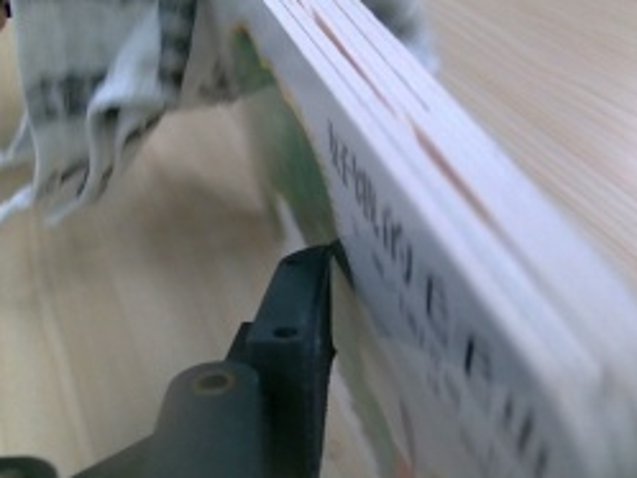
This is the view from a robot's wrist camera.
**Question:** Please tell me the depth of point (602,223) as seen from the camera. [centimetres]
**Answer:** ~22.4 centimetres

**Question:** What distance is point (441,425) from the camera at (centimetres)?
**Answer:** ~8.1 centimetres

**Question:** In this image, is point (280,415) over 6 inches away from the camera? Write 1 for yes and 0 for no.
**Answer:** 0

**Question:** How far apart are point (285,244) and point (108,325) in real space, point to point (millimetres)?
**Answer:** ~74 millimetres

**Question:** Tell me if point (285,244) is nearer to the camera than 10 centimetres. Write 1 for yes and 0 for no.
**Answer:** 0

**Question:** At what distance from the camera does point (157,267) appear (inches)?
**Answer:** ~9.1 inches

